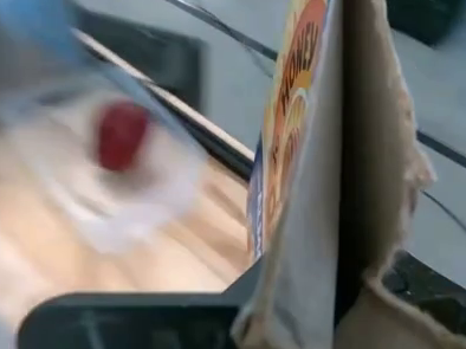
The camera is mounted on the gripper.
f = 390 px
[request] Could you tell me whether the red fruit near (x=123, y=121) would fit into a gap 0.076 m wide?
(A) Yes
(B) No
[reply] A
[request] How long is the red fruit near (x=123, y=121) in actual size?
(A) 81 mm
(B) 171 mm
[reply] A
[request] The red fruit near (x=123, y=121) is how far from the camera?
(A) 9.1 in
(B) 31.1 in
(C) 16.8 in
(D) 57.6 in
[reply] C
